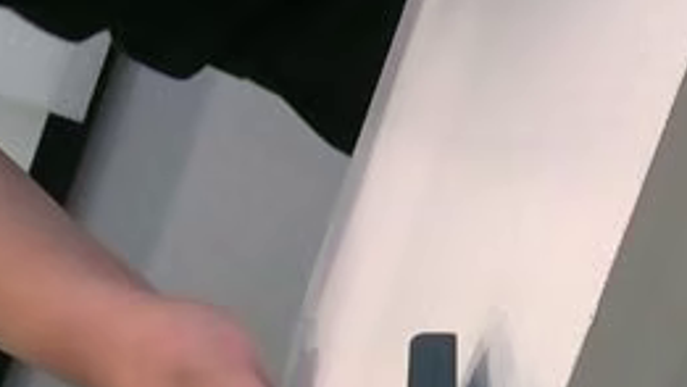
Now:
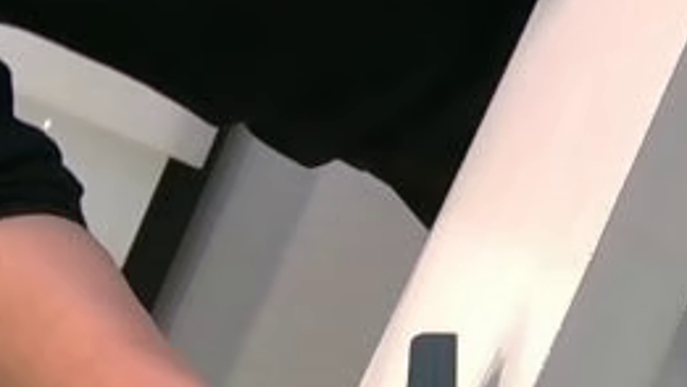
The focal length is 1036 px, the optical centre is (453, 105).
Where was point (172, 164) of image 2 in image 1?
[52, 119]
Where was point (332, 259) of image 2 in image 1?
[222, 200]
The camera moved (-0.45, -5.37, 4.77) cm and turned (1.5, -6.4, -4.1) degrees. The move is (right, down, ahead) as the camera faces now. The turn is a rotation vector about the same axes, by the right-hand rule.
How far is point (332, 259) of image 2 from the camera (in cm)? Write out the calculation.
Match in image 1: (222, 200)
Lens distortion: small
Without the rotation = (222, 200) rotated by (-1.5, 6.4, 4.1) degrees = (333, 213)
Parallax in y = 213 - 259 = -46 px
Pixels from centre = 213 - 105 = 108 px
Depth = (focal length × move down - pixels from centre × move ahead) / parallax = (1036 × (-5.37) - 108 × 4.77) / (-46) = (-5563.32 - 515.16) / (-46) = -6078.48 / (-46) = 132.1 cm
